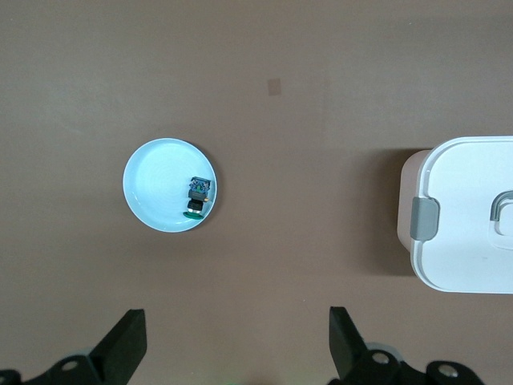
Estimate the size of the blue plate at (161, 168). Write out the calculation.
Actual size: about 18.4 cm
Opposite edges: (169, 138), (169, 232)
Size in the image = 232 - 138 = 94 px
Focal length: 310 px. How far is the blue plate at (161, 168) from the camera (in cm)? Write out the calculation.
Depth = focal length * actual size / size in the image = 310 * 18.4 / 94 = 60.7 cm
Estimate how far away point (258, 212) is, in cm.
62.1
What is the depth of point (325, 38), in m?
0.559
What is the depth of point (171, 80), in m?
0.583
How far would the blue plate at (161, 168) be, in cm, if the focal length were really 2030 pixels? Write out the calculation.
Depth = focal length * actual size / size in the image = 2030 * 18.4 / 94 = 397.4 cm
